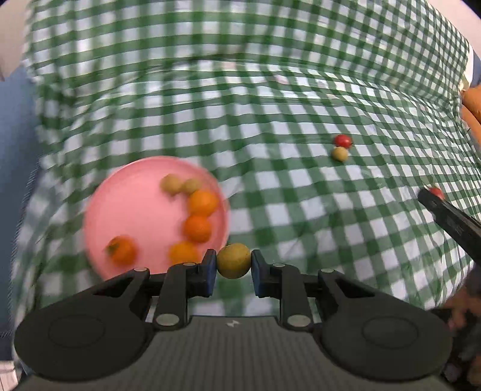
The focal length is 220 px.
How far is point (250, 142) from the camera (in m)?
0.384
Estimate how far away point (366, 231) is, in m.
0.320
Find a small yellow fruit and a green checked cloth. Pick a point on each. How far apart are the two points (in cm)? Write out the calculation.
Small yellow fruit: pixel (234, 257), depth: about 13.1 cm
Green checked cloth: pixel (248, 91), depth: about 44.9 cm
Gap in the image plane: about 27.5 cm
Depth gap = 44.9 - 13.1 = 31.8 cm
Total distance = sqrt(gap in the image plane^2 + depth gap^2) = sqrt(27.5^2 + 31.8^2) = 42.0 cm
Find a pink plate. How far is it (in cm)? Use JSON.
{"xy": [129, 204], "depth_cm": 29.9}
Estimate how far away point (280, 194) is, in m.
0.337
